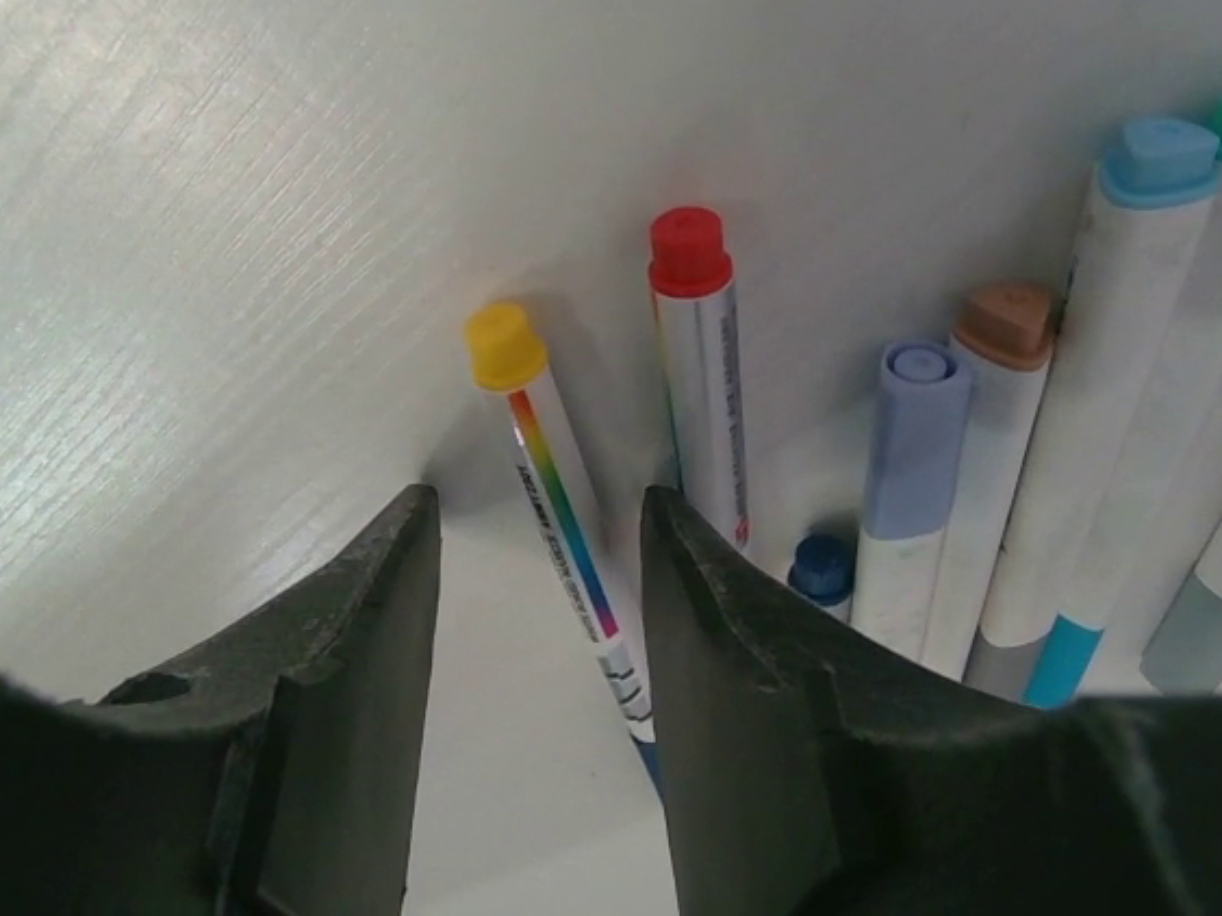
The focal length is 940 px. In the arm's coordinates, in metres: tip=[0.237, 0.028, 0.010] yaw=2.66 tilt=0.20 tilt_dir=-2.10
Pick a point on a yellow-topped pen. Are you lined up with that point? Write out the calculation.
Yellow-topped pen: pixel (543, 448)
Where the gripper would land: (540, 501)
Gap right in the image ≈ 0.001 m
Gap up in the image ≈ 0.017 m
Image right, in the arm's axes = (cos(yaw), sin(yaw)) = (cos(2.66), sin(2.66)) = (-0.886, 0.463)
Image up, in the arm's axes = (-sin(yaw), cos(yaw)) = (-0.463, -0.886)
Move = gap right * image right + gap up * image up = 0.001 * (-0.886, 0.463) + 0.017 * (-0.463, -0.886) = (-0.009, -0.015) m
Goal = tip + move = (0.237, 0.028) + (-0.009, -0.015) = (0.228, 0.013) m
Distance to move = sqrt((-0.009)^2 + (-0.015)^2) = 0.017 m
Lined up (within 0.02 m)? 0.017 < 0.02, so yes
